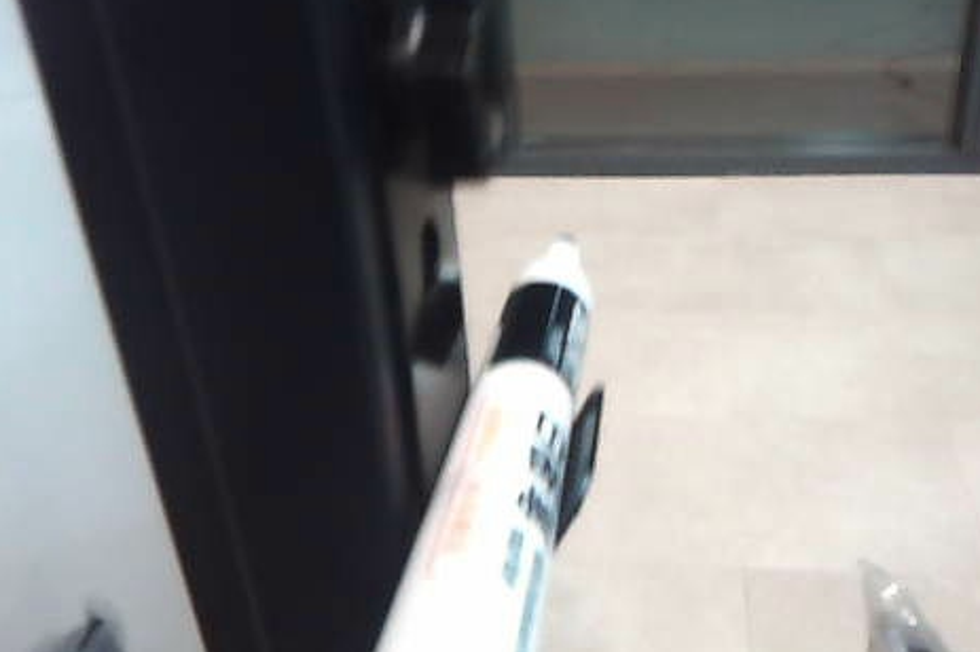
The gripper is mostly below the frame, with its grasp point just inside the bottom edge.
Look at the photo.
How far to go forward till I'm level with the pen at pixel (496, 536)? Round it.
In the pointing direction, the distance still to close between the jaws and the pen at pixel (496, 536) is 0.01 m.
